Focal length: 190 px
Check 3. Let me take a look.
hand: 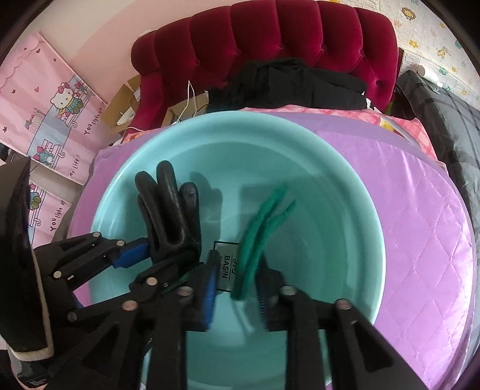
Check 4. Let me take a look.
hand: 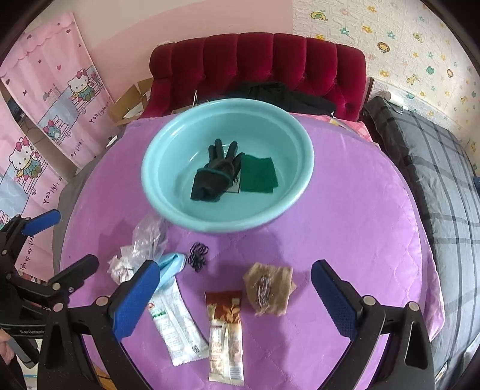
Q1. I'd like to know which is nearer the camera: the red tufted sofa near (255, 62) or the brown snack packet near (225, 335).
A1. The brown snack packet

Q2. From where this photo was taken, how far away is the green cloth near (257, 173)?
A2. Around 33.5 centimetres

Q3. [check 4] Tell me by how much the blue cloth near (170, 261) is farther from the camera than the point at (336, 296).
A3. Around 17.9 centimetres

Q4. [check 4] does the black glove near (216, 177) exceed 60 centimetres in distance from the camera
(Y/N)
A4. N

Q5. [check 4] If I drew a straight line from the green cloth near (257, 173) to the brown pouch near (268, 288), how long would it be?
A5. Around 20.1 centimetres

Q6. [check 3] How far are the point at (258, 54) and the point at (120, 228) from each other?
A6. Around 77.8 centimetres

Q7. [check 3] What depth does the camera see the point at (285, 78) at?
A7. Around 48.0 centimetres

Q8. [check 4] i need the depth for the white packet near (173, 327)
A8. Around 22.9 centimetres

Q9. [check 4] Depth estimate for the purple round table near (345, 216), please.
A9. Around 28.7 centimetres

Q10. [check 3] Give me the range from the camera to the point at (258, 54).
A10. Around 54.9 centimetres

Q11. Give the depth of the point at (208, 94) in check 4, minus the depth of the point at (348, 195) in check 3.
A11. 78.1 centimetres

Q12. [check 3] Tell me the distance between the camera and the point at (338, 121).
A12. Around 22.9 centimetres

